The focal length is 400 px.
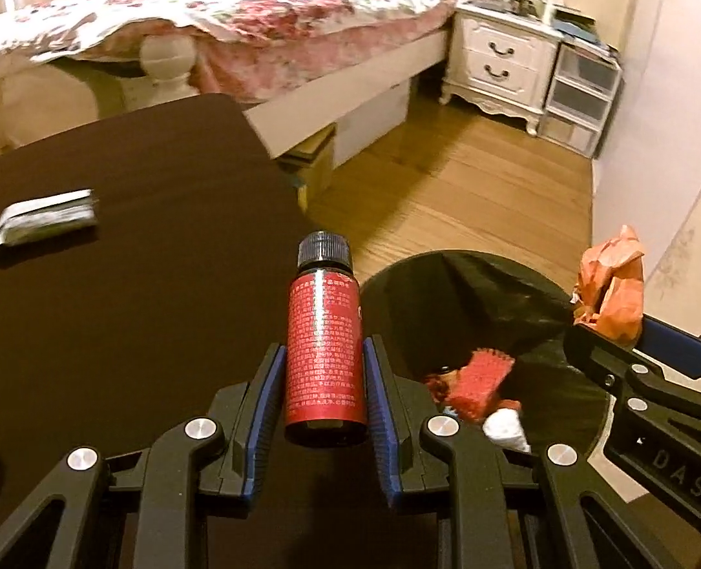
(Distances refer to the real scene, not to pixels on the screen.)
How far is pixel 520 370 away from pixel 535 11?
2003 mm

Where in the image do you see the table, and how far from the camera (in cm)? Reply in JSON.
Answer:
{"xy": [93, 312], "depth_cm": 18.2}

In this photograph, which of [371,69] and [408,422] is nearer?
[408,422]

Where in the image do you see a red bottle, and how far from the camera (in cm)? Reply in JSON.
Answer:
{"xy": [323, 351], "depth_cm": 10.7}

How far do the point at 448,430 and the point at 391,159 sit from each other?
1420mm

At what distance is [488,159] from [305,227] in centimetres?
147.1

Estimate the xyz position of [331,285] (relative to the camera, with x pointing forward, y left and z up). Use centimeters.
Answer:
(12.0, 0.6, 0.0)

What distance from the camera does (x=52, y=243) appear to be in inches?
8.32

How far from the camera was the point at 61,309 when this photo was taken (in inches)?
7.06

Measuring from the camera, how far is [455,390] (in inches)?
14.36

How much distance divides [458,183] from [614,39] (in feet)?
4.369

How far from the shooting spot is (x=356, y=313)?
121 mm

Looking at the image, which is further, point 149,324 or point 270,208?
point 270,208

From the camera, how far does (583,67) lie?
4.514ft

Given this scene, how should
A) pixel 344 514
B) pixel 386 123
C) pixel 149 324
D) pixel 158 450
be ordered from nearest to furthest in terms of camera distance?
pixel 158 450 < pixel 344 514 < pixel 149 324 < pixel 386 123

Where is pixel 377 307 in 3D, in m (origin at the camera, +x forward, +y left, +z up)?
(0.379, -0.026, -0.022)

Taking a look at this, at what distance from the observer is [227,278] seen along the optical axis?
205 millimetres

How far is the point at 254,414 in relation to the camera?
0.280ft

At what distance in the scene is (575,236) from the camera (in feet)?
3.930
